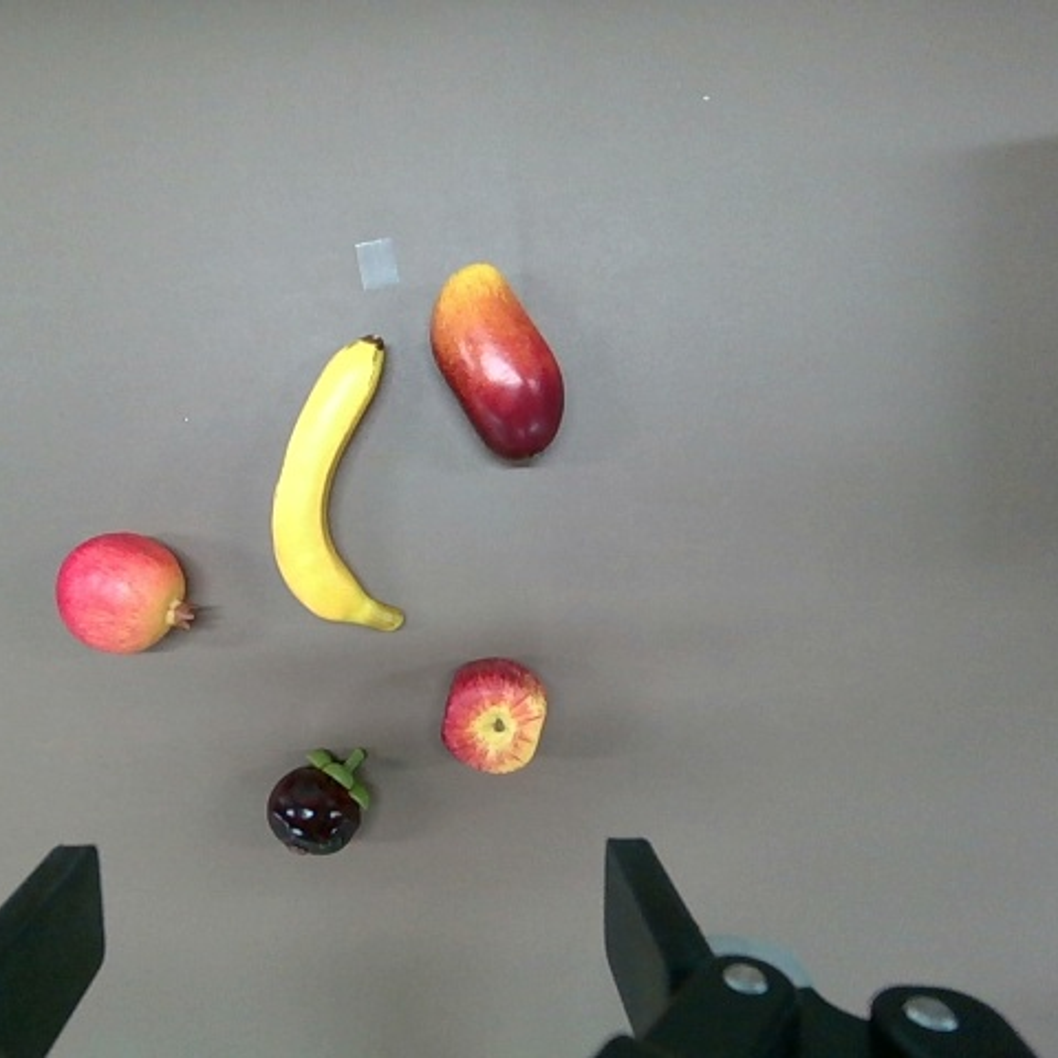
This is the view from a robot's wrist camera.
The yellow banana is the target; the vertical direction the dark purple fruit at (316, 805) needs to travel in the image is up.
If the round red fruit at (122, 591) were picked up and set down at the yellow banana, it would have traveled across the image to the right.
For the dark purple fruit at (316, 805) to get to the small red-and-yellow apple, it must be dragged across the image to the right.
